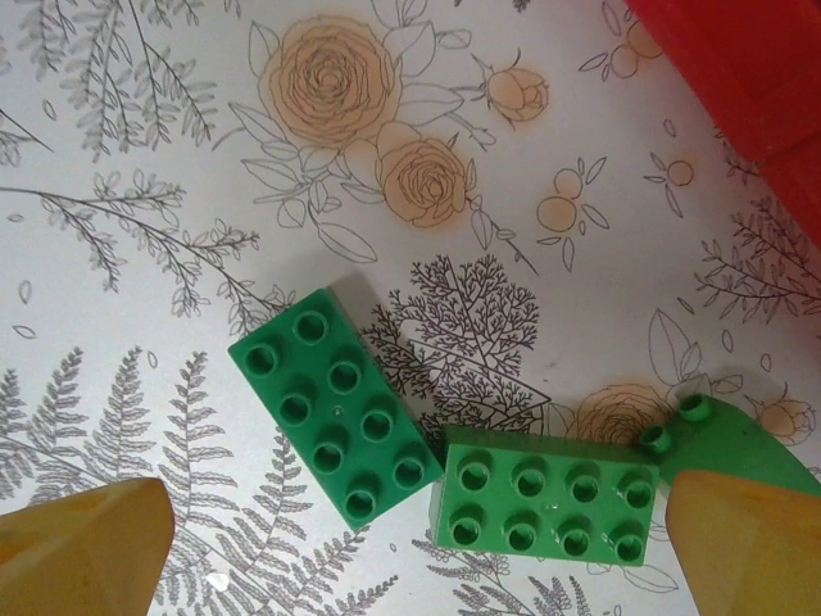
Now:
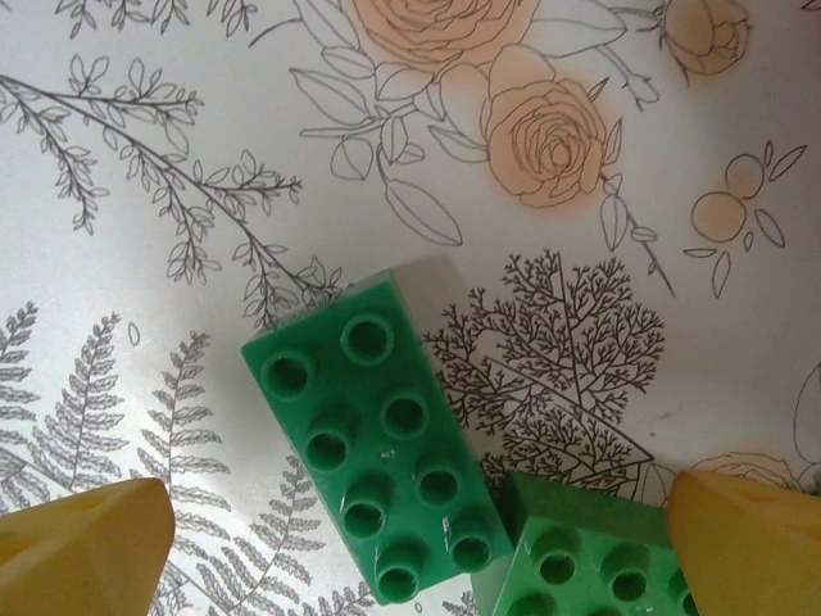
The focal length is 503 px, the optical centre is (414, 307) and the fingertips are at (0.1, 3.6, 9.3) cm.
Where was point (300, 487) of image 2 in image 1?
[287, 460]
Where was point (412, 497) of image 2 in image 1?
[361, 439]
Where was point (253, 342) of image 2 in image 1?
[235, 343]
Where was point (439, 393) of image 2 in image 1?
[368, 360]
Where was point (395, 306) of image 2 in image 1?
[327, 303]
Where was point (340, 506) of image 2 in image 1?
[311, 454]
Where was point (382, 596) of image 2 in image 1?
[350, 515]
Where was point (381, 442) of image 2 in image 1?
[332, 400]
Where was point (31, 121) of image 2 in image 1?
[70, 221]
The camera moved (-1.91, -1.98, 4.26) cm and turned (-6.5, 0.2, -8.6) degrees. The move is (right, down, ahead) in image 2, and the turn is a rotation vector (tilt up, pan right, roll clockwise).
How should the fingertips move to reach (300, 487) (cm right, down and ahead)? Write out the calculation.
In image 1: (287, 460)
Lens distortion: small
Without the rotation = (287, 460) rotated by (6.5, -0.2, 8.6) degrees = (272, 380)
Parallax in y = 380 - 487 = -107 px
Pixels from centre = 380 - 307 = 73 px
Depth = (focal length × move down - pixels from centre × move ahead) / parallax = (503 × (-1.98) - 73 × 4.26) / (-107) = (-995.94 - 310.98) / (-107) = -1306.92 / (-107) = 12.2 cm
Right of the camera = (x - centre x) × depth / focal length = (300 - 414) × 12.2 / 503 = -2.8 cm
Down from the camera = (y - centre y) × depth / focal length = (487 - 307) × 12.2 / 503 = 4.4 cm
From the fingertips = (right, down, depth) - fingertips = (-2.8, 4.4, 12.2) - (0.1, 3.6, 9.3) = (-2.9, 0.8, 2.9) cm
Would the fingertips close on that exact spot? no
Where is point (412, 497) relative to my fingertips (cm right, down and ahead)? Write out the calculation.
In image 1: (361, 439)
Lens distortion: small
Without the rotation = (361, 439) rotated by (6.5, -0.2, 8.6) degrees = (346, 371)
Parallax in y = 371 - 497 = -126 px
Pixels from centre = 371 - 307 = 64 px
Depth = (focal length × move down - pixels from centre × move ahead) / parallax = (503 × (-1.98) - 64 × 4.26) / (-126) = (-995.94 - 272.64) / (-126) = -1268.58 / (-126) = 10.1 cm
Right of the camera = (x - centre x) × depth / focal length = (412 - 414) × 10.1 / 503 = 0.0 cm
Down from the camera = (y - centre y) × depth / focal length = (497 - 307) × 10.1 / 503 = 3.8 cm
From the fingertips = (right, down, depth) - fingertips = (0.0, 3.8, 10.1) - (0.1, 3.6, 9.3) = (-0.1, 0.2, 0.8) cm
Would the fingertips close on that exact spot? maybe
